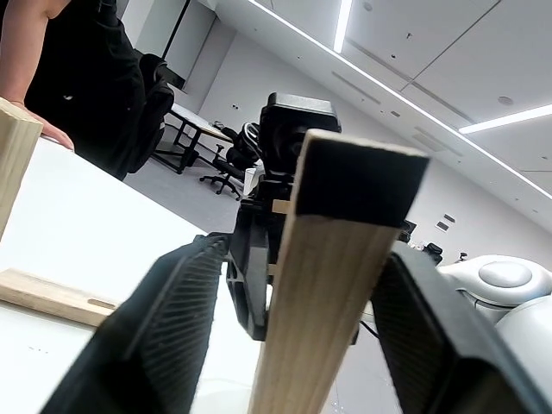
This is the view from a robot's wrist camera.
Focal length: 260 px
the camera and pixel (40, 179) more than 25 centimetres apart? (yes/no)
Yes.
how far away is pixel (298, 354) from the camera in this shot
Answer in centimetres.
9.3 centimetres.
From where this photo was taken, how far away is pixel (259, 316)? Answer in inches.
4.4 inches.
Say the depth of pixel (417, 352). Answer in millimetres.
61 millimetres.
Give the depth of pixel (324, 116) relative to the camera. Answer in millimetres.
166 millimetres.
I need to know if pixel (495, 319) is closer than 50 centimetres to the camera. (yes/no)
Yes.
